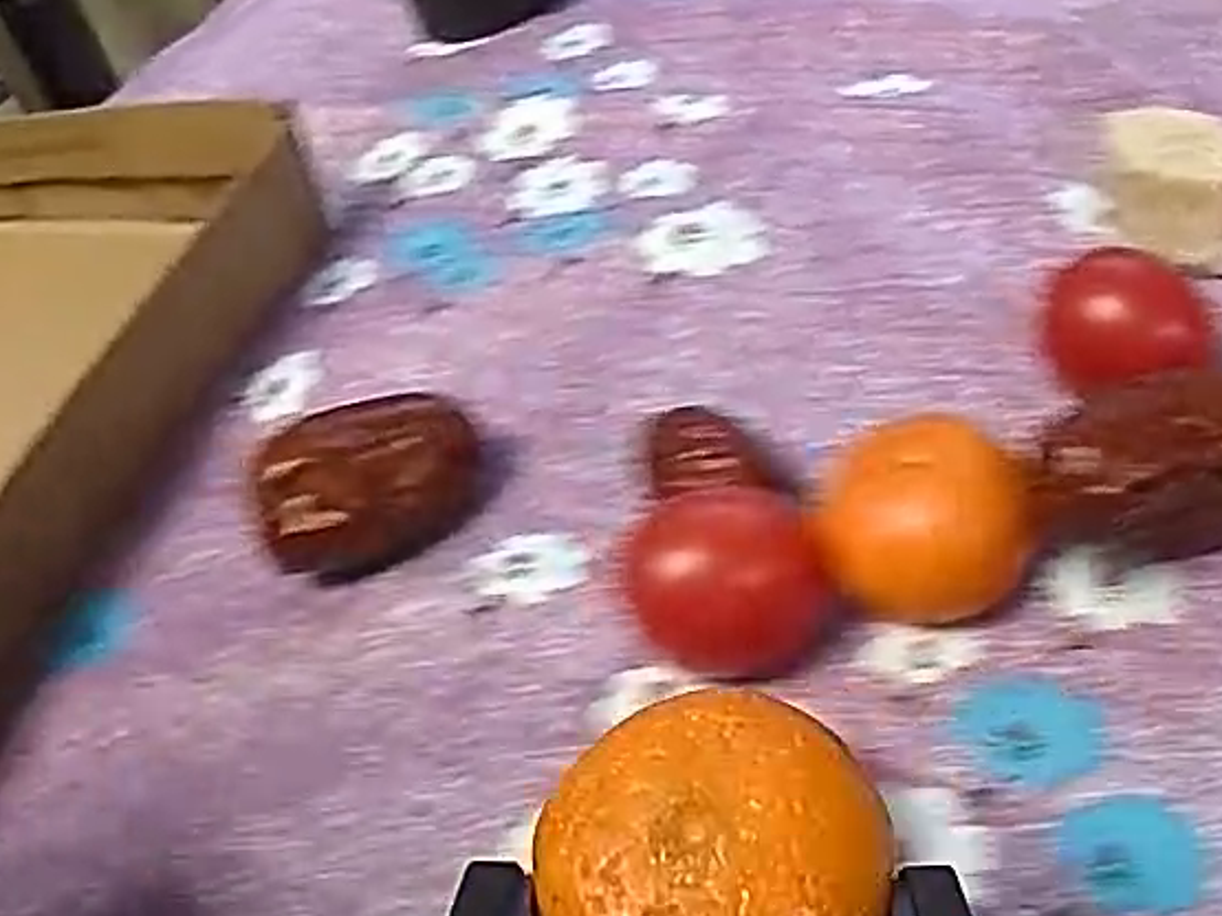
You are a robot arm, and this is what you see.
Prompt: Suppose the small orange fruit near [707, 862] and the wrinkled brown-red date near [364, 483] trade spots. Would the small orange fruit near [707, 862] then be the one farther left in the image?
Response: Yes.

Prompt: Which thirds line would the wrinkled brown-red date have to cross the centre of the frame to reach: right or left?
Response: Right.

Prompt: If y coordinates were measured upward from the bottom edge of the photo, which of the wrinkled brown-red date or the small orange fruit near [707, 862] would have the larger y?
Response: The wrinkled brown-red date.

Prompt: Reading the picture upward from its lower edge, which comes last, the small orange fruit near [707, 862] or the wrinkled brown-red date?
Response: The wrinkled brown-red date.

